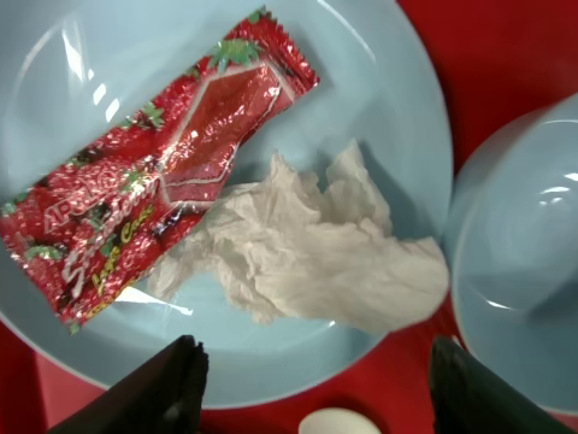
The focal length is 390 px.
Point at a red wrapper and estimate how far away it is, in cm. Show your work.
Pixel: (93, 223)
Edges: (29, 275), (306, 62)
Span in pixels = √((306 − 29)² + (275 − 62)²) = 349 px
True span ≈ 13.4 cm
Distance from the camera = focal length × true span / span in pixels = 390 × 13.4 / 349 = 15.0 cm
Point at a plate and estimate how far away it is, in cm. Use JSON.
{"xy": [49, 66], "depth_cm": 14.2}
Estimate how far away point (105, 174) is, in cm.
14.4
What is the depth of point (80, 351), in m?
0.162
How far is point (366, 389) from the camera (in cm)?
18.9
